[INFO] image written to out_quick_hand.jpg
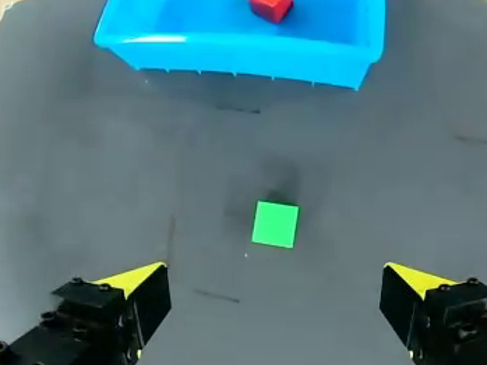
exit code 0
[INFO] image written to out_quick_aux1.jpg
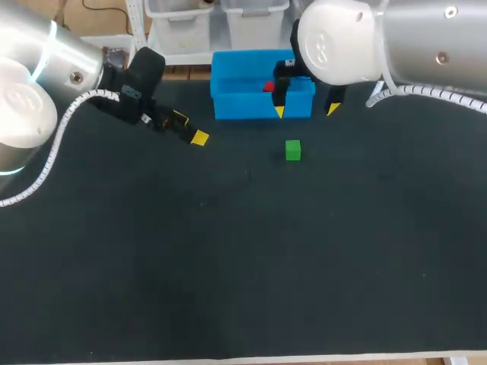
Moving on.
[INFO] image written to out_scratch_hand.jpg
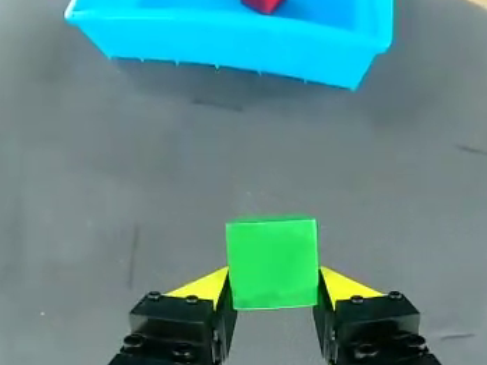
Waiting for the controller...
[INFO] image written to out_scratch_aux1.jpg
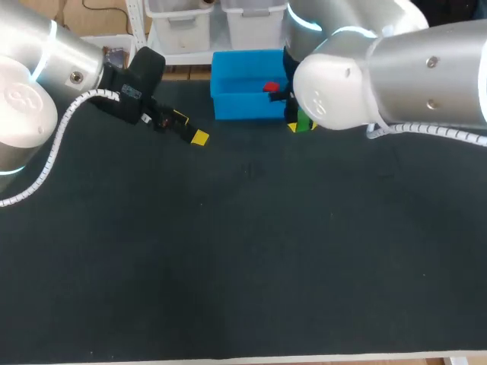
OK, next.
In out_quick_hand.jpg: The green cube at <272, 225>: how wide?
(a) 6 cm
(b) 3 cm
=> b
